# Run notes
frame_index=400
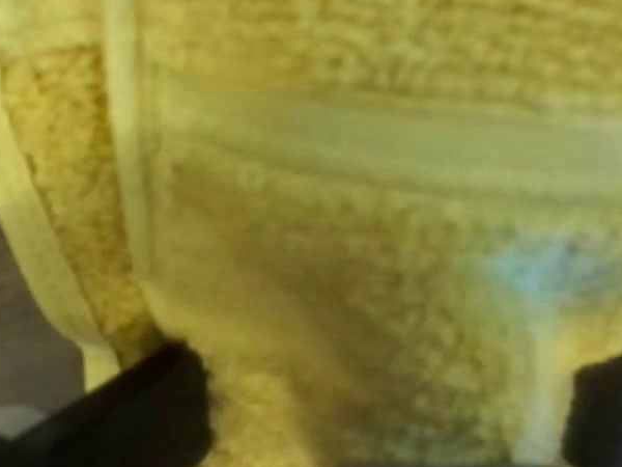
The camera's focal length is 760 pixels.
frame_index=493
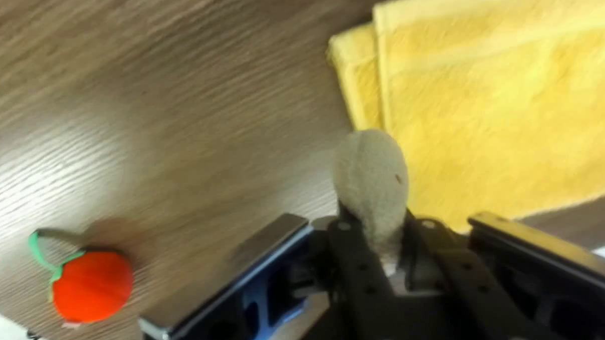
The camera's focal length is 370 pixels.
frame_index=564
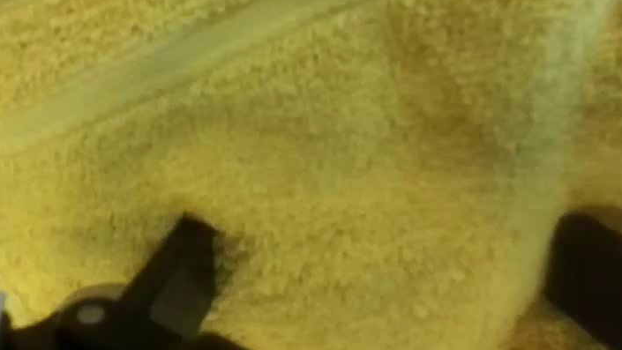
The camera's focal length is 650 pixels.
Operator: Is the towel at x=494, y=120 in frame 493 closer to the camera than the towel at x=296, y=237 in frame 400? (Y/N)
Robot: N
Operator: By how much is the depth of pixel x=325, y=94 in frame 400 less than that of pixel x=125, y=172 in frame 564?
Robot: 2.4 cm
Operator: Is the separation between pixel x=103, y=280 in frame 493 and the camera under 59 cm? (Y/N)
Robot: Y
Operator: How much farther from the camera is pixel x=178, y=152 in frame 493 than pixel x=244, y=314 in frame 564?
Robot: 9.8 cm
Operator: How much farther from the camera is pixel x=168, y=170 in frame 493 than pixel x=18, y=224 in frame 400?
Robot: 13.8 cm
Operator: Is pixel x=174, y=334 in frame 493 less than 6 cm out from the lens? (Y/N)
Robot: N
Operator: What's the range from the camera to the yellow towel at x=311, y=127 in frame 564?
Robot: 13.2 cm
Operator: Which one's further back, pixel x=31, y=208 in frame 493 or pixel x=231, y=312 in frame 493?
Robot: pixel x=31, y=208 in frame 493
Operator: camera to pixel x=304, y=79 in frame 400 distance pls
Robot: 11.1 cm
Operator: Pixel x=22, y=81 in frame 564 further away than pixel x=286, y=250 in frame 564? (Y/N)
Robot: N
